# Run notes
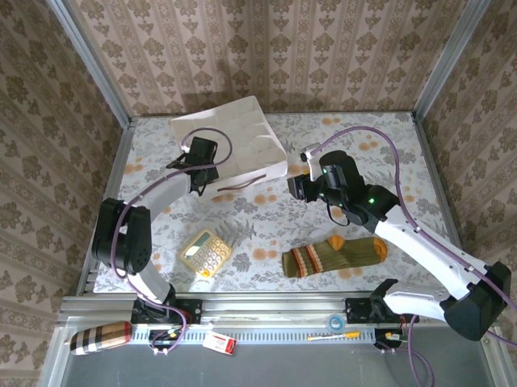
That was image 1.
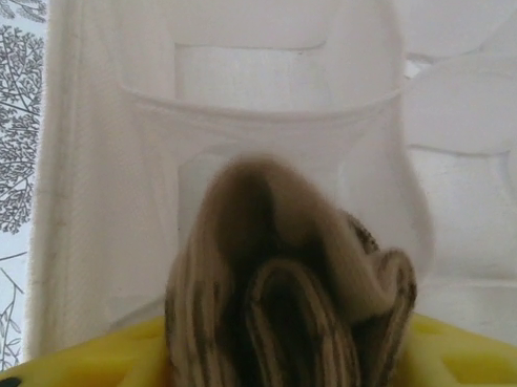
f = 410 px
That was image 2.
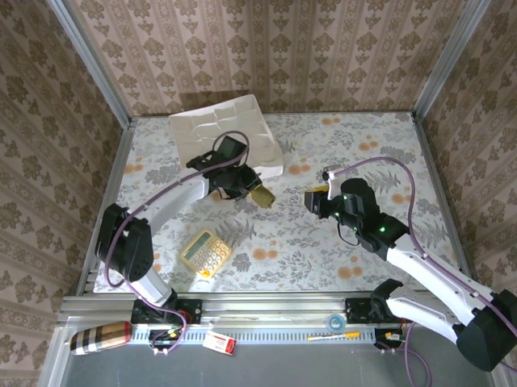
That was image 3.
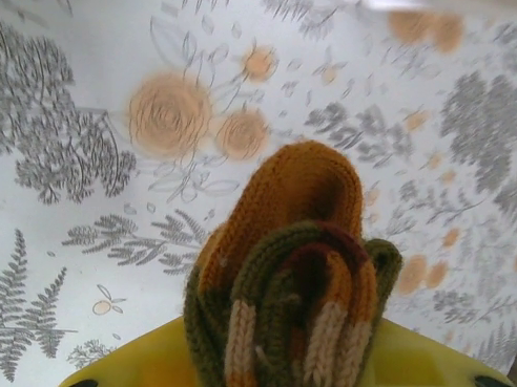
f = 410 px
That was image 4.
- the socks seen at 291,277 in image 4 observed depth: 7.2 centimetres
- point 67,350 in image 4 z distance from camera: 21.5 centimetres
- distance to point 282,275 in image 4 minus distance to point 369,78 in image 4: -18.4 centimetres
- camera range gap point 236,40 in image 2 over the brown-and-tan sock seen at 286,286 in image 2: 12.6 centimetres
